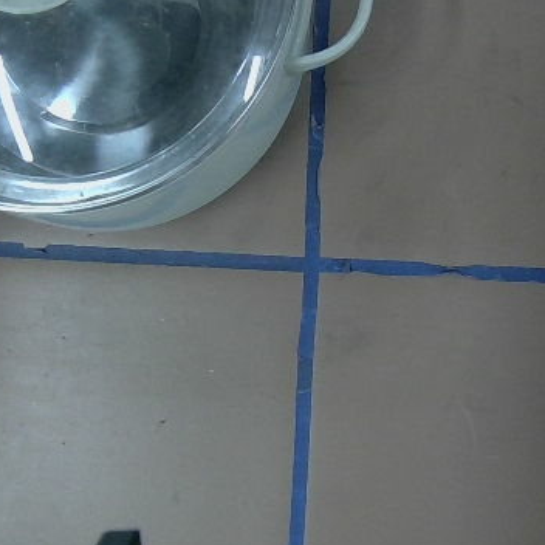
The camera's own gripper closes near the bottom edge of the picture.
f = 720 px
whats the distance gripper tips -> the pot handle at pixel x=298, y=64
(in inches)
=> 10.7 in.
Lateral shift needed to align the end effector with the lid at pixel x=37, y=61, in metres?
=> 0.157 m to the left.
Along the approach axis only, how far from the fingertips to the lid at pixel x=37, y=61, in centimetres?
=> 24.8 cm.
